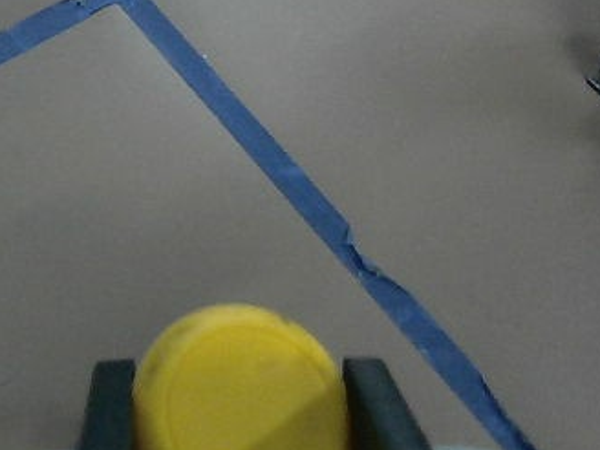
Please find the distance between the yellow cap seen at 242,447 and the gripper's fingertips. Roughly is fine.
~3 centimeters
